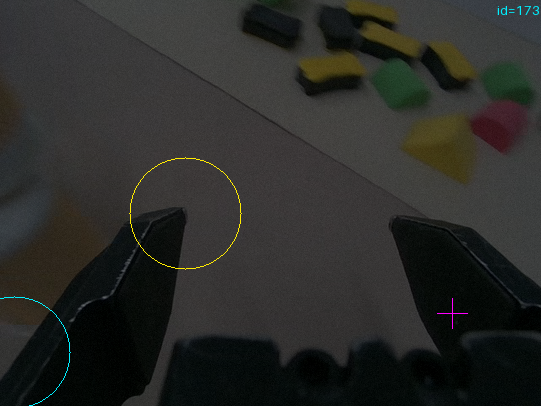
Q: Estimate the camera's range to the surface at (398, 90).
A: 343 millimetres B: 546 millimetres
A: A
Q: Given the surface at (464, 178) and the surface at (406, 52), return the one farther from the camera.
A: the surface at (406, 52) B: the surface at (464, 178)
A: A
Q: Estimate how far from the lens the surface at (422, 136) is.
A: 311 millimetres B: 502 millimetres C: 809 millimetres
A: A
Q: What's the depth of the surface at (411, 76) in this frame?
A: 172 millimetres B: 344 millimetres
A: B
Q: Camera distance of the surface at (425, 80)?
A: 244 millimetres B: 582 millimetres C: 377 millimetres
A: C
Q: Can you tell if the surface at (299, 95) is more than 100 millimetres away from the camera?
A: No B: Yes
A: B
